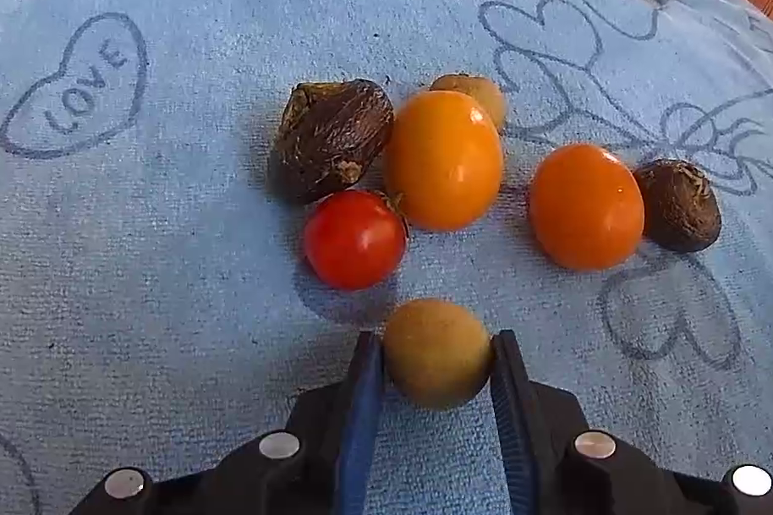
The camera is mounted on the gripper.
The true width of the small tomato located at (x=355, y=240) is 2.7 centimeters.
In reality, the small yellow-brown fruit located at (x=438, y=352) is 2.4 centimeters wide.
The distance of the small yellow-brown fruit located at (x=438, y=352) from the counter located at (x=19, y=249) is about 12.5 centimeters.
